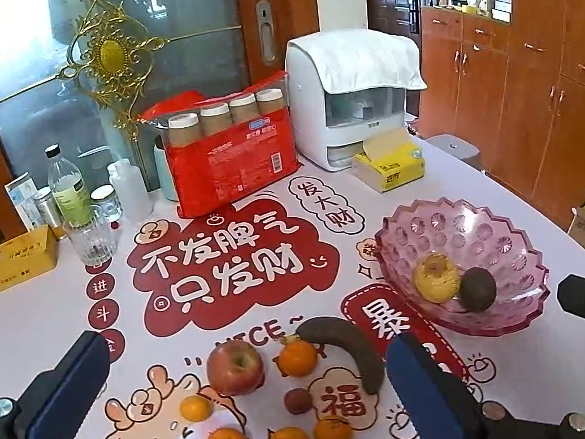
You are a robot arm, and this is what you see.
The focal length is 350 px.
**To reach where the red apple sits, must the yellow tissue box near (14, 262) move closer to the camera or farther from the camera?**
closer

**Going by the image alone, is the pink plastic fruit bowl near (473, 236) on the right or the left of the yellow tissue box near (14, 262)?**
right

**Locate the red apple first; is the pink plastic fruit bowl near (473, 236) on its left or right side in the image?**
right

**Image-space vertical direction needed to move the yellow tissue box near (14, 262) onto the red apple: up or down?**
down

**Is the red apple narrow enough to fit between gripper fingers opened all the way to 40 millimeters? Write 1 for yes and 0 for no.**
0

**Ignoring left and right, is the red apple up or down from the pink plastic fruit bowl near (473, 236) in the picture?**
down

